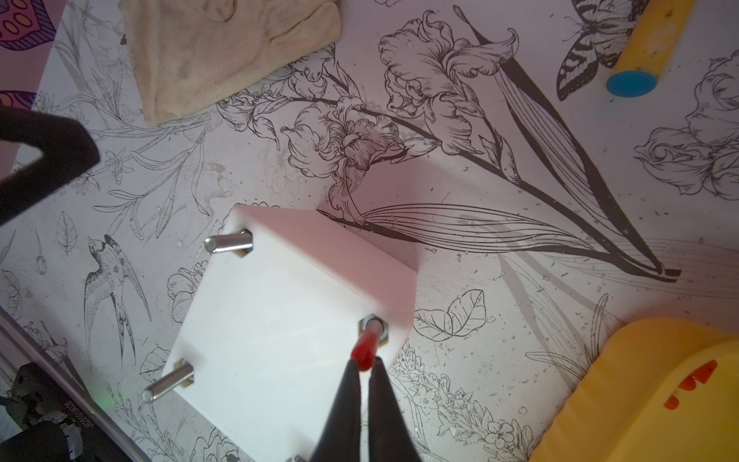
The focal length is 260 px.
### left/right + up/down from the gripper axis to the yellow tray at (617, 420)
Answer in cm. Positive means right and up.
+14.4, -7.0

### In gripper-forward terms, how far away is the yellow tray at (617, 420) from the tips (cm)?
2.5

